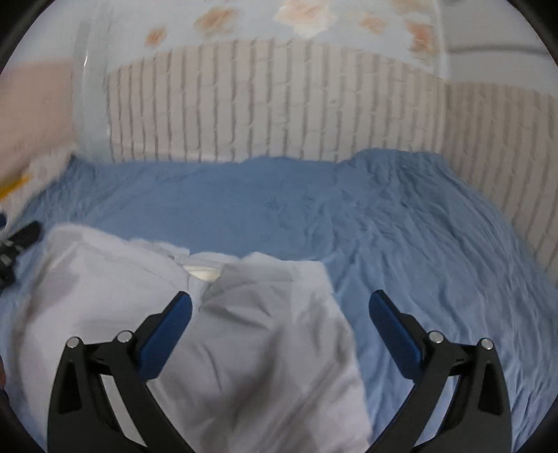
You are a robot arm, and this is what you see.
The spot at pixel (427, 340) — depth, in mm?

Roughly 61 mm.

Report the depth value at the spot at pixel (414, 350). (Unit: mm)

Roughly 60 mm.

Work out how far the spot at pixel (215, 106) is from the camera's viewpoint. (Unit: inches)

Roughly 32.6 in.

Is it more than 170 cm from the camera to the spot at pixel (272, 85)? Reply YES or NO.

NO.

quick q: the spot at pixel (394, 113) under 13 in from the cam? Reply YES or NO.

NO.

